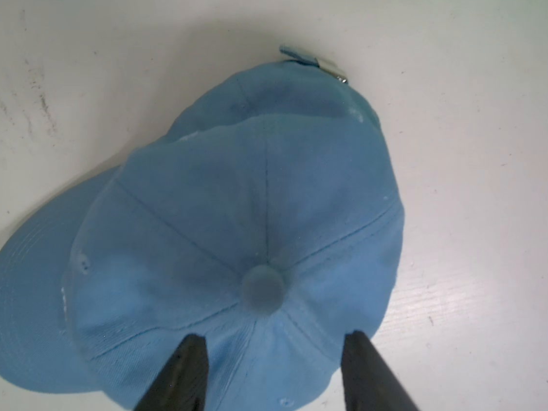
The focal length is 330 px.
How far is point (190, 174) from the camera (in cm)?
12.3
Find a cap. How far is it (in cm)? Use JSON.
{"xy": [235, 240], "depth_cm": 11.7}
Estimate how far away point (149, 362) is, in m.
0.125
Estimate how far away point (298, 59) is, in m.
0.221
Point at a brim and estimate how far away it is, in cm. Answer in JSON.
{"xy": [27, 345], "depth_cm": 24.0}
